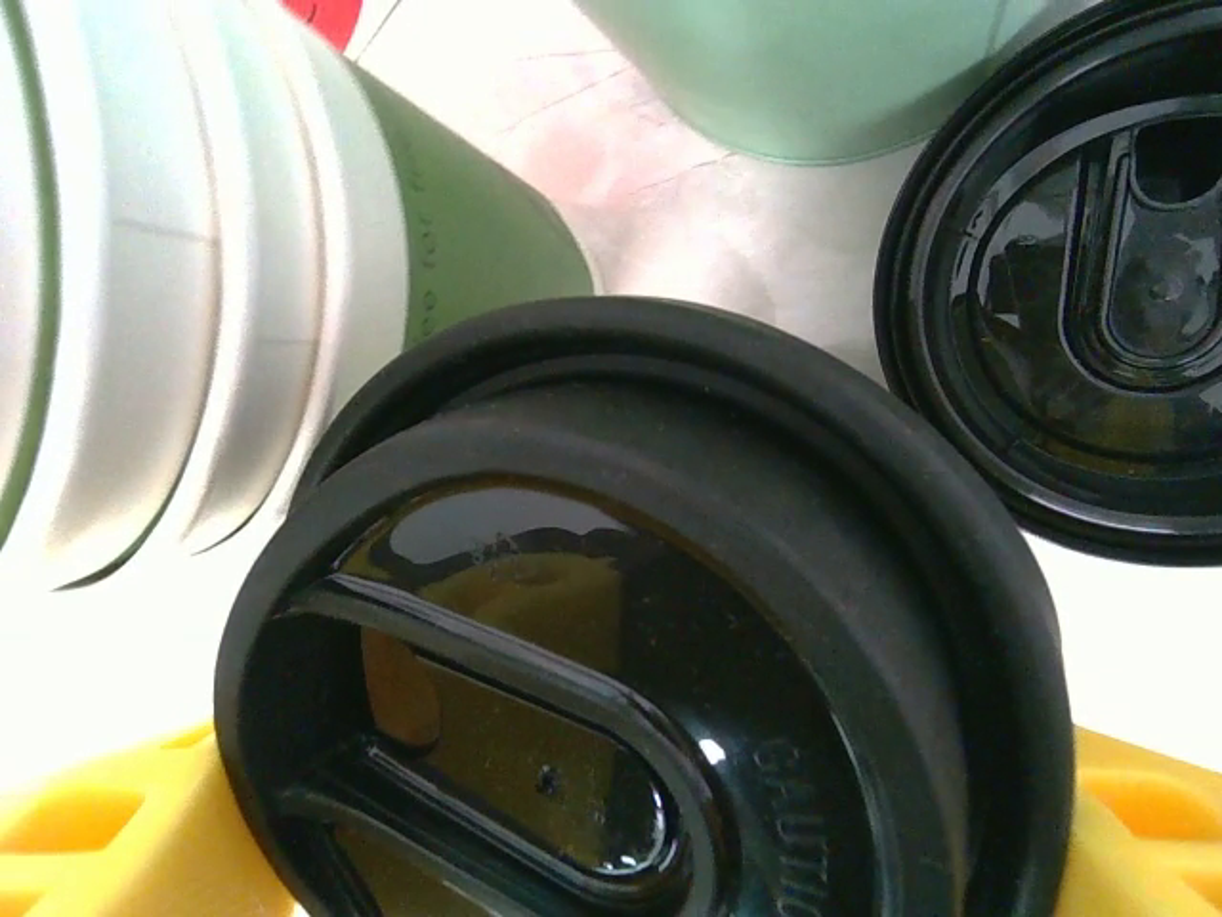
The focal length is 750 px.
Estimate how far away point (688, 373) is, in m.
0.064
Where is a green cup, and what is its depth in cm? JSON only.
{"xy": [791, 81], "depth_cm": 12.0}
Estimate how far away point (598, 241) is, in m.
0.188
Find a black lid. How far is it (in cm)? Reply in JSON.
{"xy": [631, 616], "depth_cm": 6.1}
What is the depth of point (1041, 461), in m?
0.139
